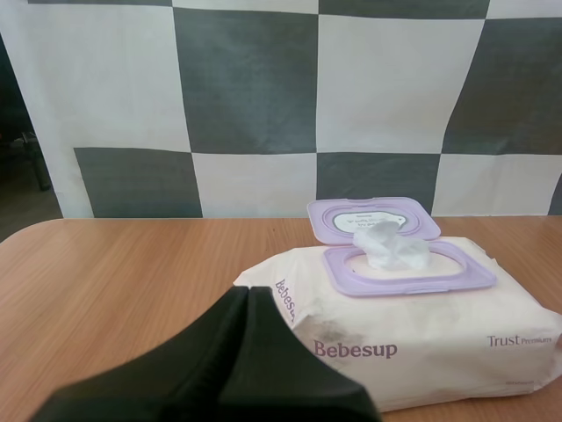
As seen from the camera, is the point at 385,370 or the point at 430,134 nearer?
the point at 385,370

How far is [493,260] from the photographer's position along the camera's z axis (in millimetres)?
239

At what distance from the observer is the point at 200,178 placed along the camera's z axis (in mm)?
439

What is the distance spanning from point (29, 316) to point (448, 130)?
47.6cm

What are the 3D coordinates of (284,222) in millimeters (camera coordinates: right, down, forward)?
(-4, 16, 424)

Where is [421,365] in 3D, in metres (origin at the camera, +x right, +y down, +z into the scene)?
(0.076, 0.089, 0.194)

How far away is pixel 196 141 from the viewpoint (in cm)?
41.3

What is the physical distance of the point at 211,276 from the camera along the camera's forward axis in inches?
13.44

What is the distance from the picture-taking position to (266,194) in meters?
0.453

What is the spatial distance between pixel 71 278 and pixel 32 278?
0.132 ft

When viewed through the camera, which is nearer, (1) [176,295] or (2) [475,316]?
(2) [475,316]

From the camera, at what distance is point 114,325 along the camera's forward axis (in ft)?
0.945

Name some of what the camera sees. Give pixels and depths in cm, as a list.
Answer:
- white wipe [386, 246]: 24.4 cm

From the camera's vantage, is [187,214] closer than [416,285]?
No

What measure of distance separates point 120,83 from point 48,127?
0.350ft

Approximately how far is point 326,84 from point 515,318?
29.1 centimetres

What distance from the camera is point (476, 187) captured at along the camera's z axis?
0.445 m

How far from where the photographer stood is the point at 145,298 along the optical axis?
12.43 inches
